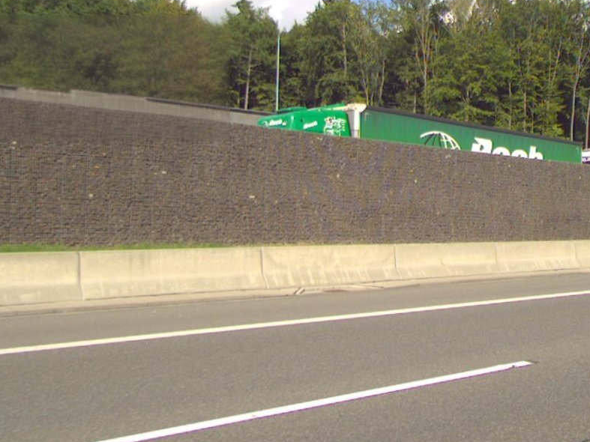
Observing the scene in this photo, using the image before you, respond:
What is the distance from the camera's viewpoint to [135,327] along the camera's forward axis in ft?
32.5

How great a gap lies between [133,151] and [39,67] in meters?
3.98

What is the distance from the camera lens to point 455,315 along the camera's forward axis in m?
10.9

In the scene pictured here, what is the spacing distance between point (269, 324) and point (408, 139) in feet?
57.9

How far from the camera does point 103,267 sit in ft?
42.1

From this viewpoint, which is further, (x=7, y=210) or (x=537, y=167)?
(x=537, y=167)

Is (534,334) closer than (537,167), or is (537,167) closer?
(534,334)

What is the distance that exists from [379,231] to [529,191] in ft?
22.8

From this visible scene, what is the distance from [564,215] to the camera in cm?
2628

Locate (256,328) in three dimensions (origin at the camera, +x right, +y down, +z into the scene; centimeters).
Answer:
(-47, 134, 973)

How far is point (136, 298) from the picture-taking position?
12.4 meters

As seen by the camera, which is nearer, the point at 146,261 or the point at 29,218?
the point at 146,261

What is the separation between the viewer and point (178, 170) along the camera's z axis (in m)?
17.7

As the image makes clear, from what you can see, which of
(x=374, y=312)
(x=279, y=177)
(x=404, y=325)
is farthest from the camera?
(x=279, y=177)

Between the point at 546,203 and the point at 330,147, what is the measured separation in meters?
9.77

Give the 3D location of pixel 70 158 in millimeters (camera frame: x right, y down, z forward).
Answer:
(-4680, -1272, 16270)

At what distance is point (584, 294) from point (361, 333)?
254 inches

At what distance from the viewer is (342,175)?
66.9 ft

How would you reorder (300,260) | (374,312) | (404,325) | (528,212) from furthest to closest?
1. (528,212)
2. (300,260)
3. (374,312)
4. (404,325)

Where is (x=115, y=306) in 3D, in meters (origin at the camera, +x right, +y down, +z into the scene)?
(-2.77, 1.29, 12.01)

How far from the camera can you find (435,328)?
9.58 m

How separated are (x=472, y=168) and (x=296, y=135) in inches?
272

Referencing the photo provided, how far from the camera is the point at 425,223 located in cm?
2229
